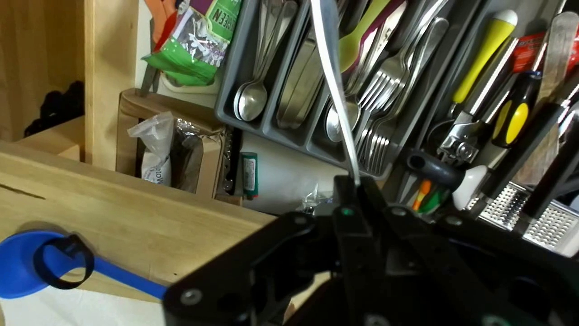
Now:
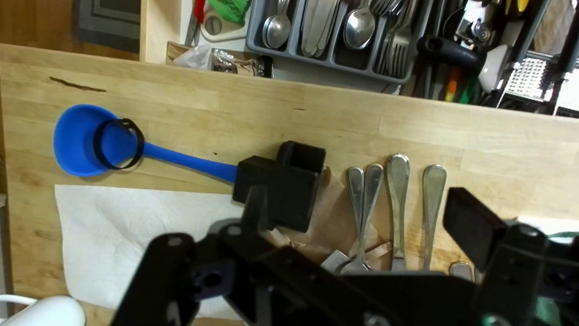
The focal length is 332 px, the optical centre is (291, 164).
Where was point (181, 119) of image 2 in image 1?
[137, 239]
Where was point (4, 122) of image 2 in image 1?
out of view
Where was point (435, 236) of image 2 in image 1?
out of view
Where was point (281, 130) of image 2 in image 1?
hidden
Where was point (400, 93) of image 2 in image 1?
hidden
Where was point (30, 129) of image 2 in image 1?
out of view
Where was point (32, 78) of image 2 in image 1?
out of view
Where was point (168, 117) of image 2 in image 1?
[121, 235]
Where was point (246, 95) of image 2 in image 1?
[211, 229]
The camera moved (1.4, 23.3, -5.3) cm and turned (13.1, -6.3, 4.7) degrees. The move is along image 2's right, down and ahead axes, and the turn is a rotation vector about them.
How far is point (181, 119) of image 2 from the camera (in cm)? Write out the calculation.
Same point in image 1: (137, 239)
Lens distortion: small
With the camera's turn undone = (137, 239) rotated by (-13.1, 6.3, -4.7) degrees = (178, 331)
Shift in y = 331 - 119 = 212 px
Pixels from centre = 331 - 164 = 167 px
Depth = (focal length * move down - pixels from centre * move ahead) / shift = (332 * 23.3 - 167 * (-5.3)) / 212 = (7735.6 - (-885.1)) / 212 = 8620.7 / 212 = 40.7 cm
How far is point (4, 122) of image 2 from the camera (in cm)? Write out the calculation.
Same point in image 1: out of view, so can't triangulate
Depth ≈ 45.5 cm
